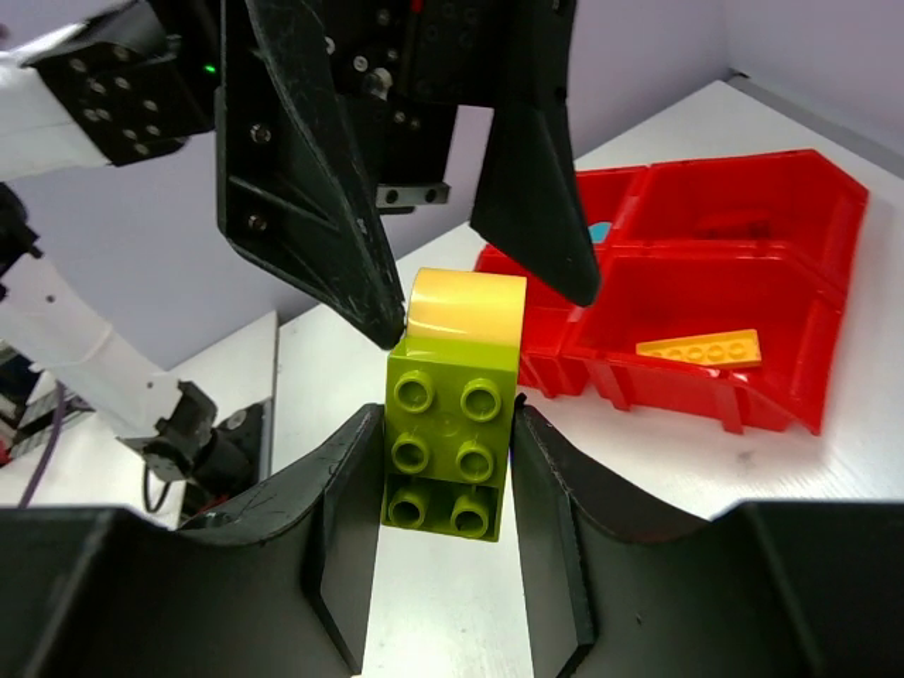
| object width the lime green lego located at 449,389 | 0.030 m |
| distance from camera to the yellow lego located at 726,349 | 0.456 m |
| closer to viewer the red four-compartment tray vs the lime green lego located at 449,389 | The lime green lego |
